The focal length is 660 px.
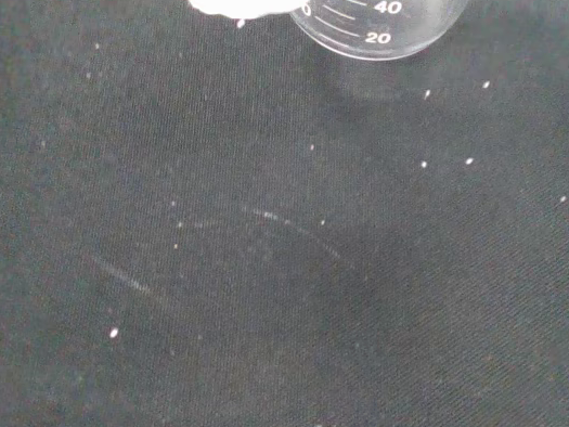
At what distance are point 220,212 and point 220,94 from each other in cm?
3.3

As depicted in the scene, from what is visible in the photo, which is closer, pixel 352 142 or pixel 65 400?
pixel 65 400

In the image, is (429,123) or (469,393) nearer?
(469,393)

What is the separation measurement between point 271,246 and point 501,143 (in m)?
0.06

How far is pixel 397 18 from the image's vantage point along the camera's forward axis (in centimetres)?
15.1

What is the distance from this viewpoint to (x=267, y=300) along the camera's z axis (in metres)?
0.15

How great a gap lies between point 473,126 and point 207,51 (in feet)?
0.24

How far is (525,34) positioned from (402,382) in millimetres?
100

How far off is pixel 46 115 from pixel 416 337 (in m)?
0.10

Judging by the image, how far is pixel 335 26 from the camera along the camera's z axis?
15.5 centimetres

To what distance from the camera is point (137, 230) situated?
15.8 cm

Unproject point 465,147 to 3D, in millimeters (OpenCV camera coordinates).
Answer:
(46, -17, 166)

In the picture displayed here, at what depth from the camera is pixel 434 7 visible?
15.1 centimetres

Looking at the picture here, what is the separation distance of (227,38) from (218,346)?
81 millimetres

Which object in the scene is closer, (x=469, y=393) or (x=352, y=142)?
(x=469, y=393)

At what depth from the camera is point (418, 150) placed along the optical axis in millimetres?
166

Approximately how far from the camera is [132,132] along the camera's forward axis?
0.17m

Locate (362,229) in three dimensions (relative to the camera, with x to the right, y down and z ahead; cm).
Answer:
(1.9, 0.4, 15.9)

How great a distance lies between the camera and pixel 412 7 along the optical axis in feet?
0.49

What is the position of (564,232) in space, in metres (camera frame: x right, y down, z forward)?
(0.068, 0.005, 0.159)

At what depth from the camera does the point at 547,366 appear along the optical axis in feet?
0.48
